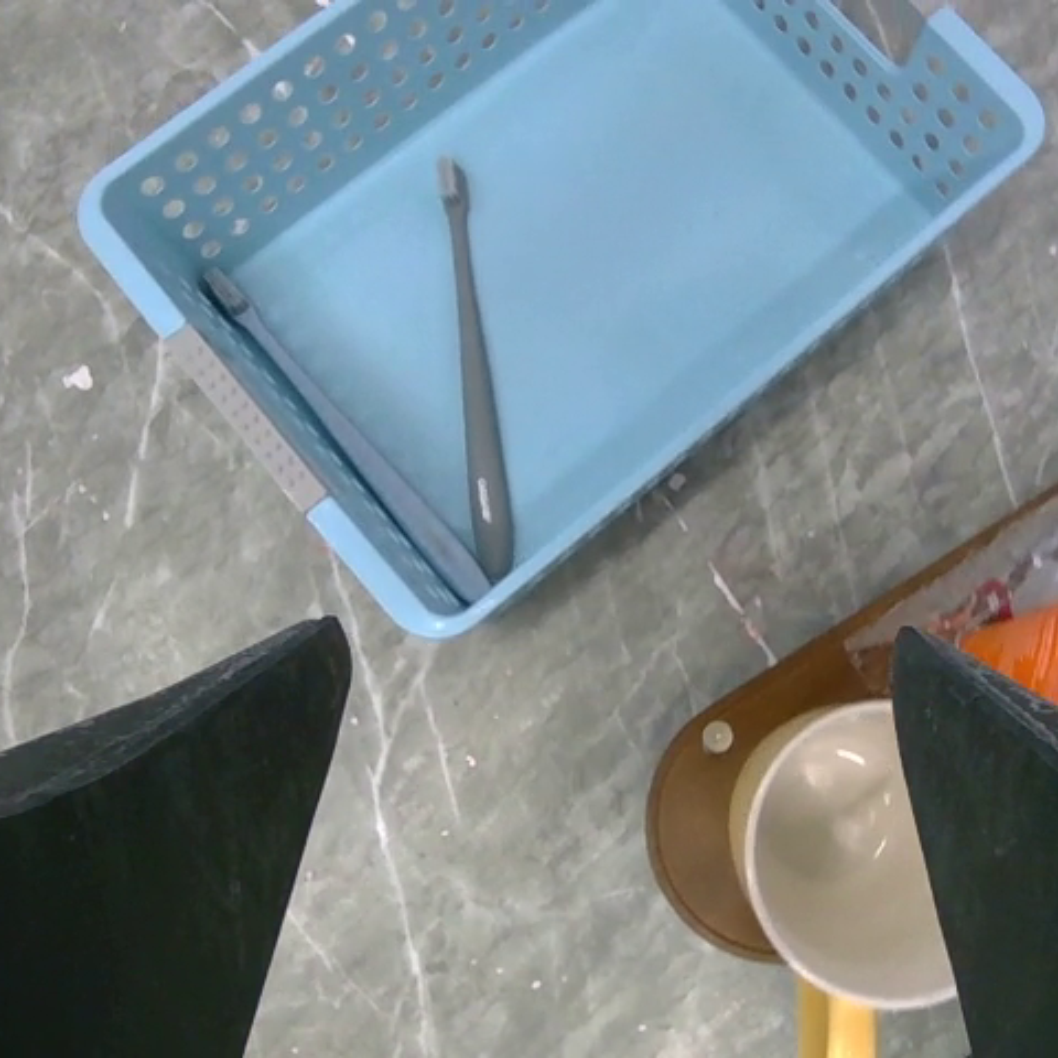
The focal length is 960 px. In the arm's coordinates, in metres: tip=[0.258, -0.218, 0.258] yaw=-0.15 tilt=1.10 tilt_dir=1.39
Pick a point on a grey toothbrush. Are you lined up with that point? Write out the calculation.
Grey toothbrush: pixel (474, 375)
Where the gripper would land if lowered straight down: (606, 707)
Error right in the image ≈ -0.058 m
Error up in the image ≈ 0.136 m
Image right, in the arm's axes = (cos(yaw), sin(yaw)) = (cos(-0.15), sin(-0.15)) = (0.989, -0.149)
Image up, in the arm's axes = (-sin(yaw), cos(yaw)) = (0.149, 0.989)
Move = error right × image right + error up × image up = -0.058 × (0.989, -0.149) + 0.136 × (0.149, 0.989) = (-0.037, 0.143) m
New position = tip + move = (0.258, -0.218) + (-0.037, 0.143) = (0.221, -0.075) m
Length of the move = √((-0.037)² + 0.143²) = 0.148 m
Lined up (within 0.02 m)? 0.148 ≥ 0.02, so no
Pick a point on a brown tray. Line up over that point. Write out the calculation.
Brown tray: pixel (695, 772)
Where the gripper would land if lowered straight down: (606, 707)
Error right in the image ≈ 0.034 m
Error up in the image ≈ -0.025 m
Image right, in the arm's axes = (cos(yaw), sin(yaw)) = (cos(-0.15), sin(-0.15)) = (0.989, -0.149)
Image up, in the arm's axes = (-sin(yaw), cos(yaw)) = (0.149, 0.989)
Move = error right × image right + error up × image up = 0.034 × (0.989, -0.149) + (-0.025) × (0.149, 0.989) = (0.030, -0.030) m
New position = tip + move = (0.258, -0.218) + (0.030, -0.030) = (0.288, -0.248) m
Length of the move = √(0.030² + (-0.030)²) = 0.042 m
Lined up before the move (within 0.02 m)? 0.042 ≥ 0.02, so no
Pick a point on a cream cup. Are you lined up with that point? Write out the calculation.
Cream cup: pixel (847, 862)
Where the gripper would land if lowered straight down: (606, 707)
Error right in the image ≈ 0.090 m
Error up in the image ≈ -0.057 m
Image right, in the arm's axes = (cos(yaw), sin(yaw)) = (cos(-0.15), sin(-0.15)) = (0.989, -0.149)
Image up, in the arm's axes = (-sin(yaw), cos(yaw)) = (0.149, 0.989)
Move = error right × image right + error up × image up = 0.090 × (0.989, -0.149) + (-0.057) × (0.149, 0.989) = (0.081, -0.070) m
New position = tip + move = (0.258, -0.218) + (0.081, -0.070) = (0.339, -0.288) m
Length of the move = √(0.081² + (-0.070)²) = 0.107 m
Lined up (within 0.02 m)? 0.107 ≥ 0.02, so no
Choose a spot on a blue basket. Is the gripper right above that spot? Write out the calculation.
Blue basket: pixel (150, 245)
Where the gripper would land if lowered straight down: (606, 707)
Error right in the image ≈ -0.175 m
Error up in the image ≈ 0.165 m
Image right, in the arm's axes = (cos(yaw), sin(yaw)) = (cos(-0.15), sin(-0.15)) = (0.989, -0.149)
Image up, in the arm's axes = (-sin(yaw), cos(yaw)) = (0.149, 0.989)
Move = error right × image right + error up × image up = -0.175 × (0.989, -0.149) + 0.165 × (0.149, 0.989) = (-0.148, 0.189) m
New position = tip + move = (0.258, -0.218) + (-0.148, 0.189) = (0.110, -0.029) m
Length of the move = √((-0.148)² + 0.189²) = 0.240 m
Lined up (within 0.02 m)? 0.240 ≥ 0.02, so no
